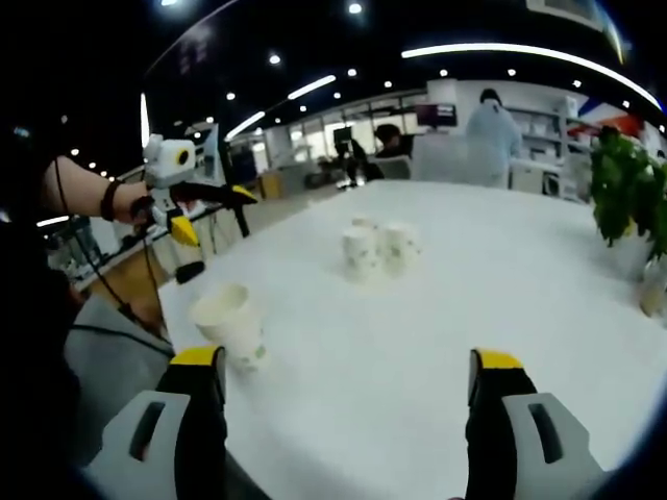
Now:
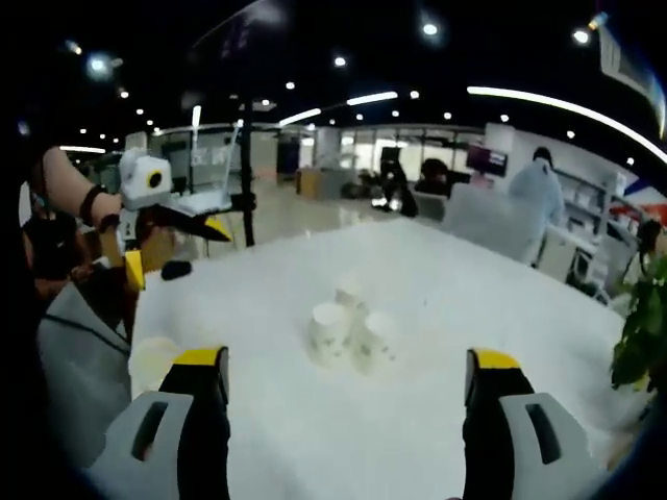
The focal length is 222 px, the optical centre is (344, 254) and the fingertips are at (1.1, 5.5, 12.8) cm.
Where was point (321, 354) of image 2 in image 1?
[359, 268]
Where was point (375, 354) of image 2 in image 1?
[404, 251]
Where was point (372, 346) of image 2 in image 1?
[400, 244]
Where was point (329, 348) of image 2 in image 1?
[366, 259]
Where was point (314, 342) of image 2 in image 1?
[351, 259]
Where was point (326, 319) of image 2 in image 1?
[357, 234]
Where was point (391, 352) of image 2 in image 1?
[416, 246]
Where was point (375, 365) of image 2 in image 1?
[406, 263]
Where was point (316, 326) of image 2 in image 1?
[350, 243]
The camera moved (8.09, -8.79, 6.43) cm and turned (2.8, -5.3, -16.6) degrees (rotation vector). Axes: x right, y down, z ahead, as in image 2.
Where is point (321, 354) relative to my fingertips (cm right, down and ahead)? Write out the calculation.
Match in image 1: (359, 268)
Lens distortion: too large to triangulate
Depth ≈ 29.1 cm
Right of the camera ≈ -3.3 cm
Down from the camera ≈ 14.3 cm
Offset = (right, down, depth) - fingertips = (-3.3, 14.3, 29.1) - (1.1, 5.5, 12.8) = (-4.4, 8.8, 16.3) cm
Is that point where the fingertips would close? no
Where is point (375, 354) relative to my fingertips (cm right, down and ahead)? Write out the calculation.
Match in image 1: (404, 251)
Lens distortion: too large to triangulate
Depth ≈ 27.1 cm
Right of the camera ≈ 4.1 cm
Down from the camera ≈ 13.4 cm
Offset = (right, down, depth) - fingertips = (4.1, 13.4, 27.1) - (1.1, 5.5, 12.8) = (3.0, 7.9, 14.3) cm
Is that point where the fingertips would close? no
